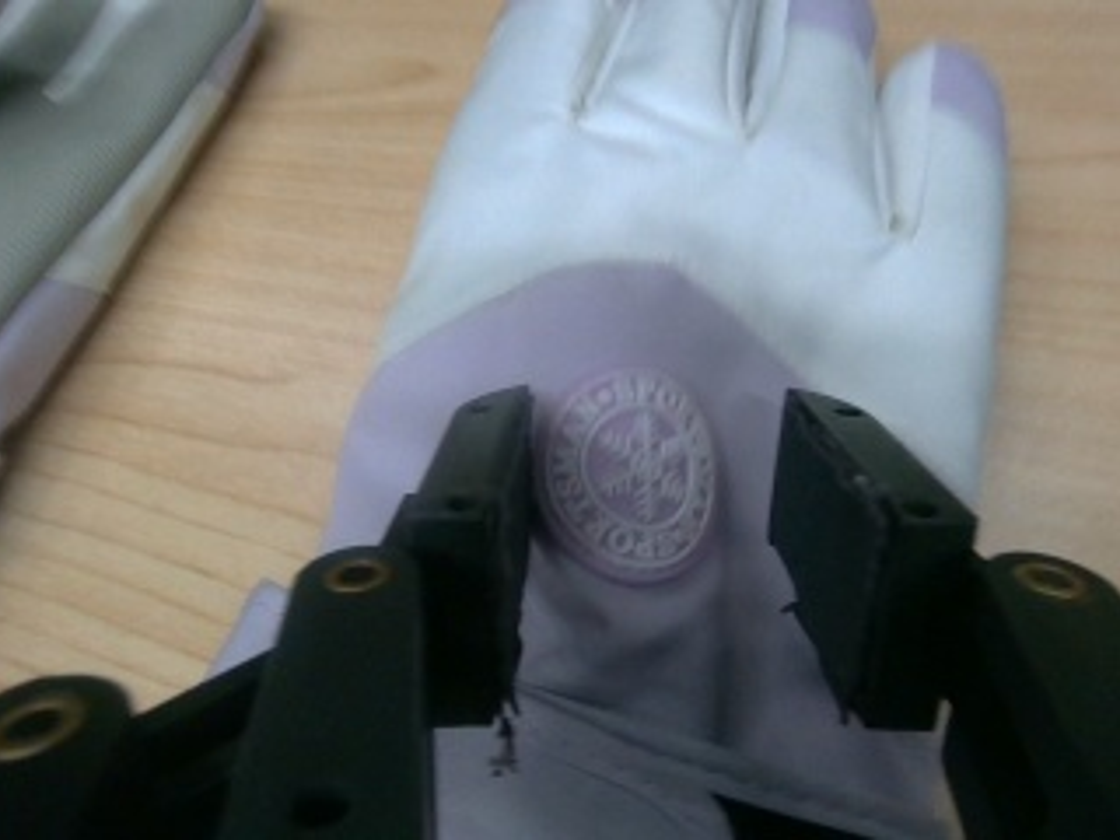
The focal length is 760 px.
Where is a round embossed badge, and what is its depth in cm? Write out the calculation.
Pixel: (638, 470)
Edge pixels: (628, 372), (628, 579)
Apparent size = 579 − 372 = 207 px
Physical size ≈ 2.9 cm
Depth = focal length × physical size ÷ apparent size = 760 × 2.9 ÷ 207 = 10.6 cm
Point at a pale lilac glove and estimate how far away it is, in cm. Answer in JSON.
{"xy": [715, 211], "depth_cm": 13.7}
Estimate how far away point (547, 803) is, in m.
0.090
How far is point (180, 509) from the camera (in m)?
0.154
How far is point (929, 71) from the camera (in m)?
0.157
